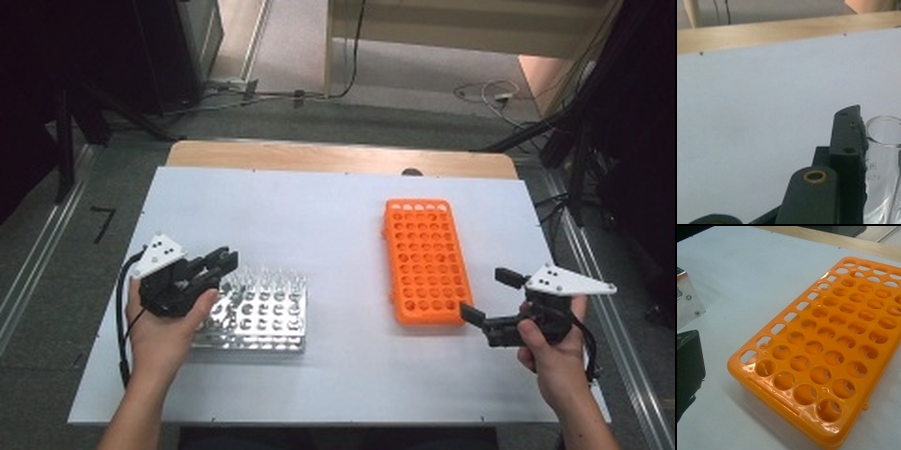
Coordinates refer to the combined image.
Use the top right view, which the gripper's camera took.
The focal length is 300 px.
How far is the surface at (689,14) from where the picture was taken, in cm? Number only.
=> 175.7
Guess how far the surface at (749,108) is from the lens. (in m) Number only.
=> 0.309
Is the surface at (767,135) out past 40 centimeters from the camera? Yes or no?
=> no
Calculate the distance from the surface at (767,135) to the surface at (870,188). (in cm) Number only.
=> 19.4
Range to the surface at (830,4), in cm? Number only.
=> 227.4
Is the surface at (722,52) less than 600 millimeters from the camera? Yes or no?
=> yes
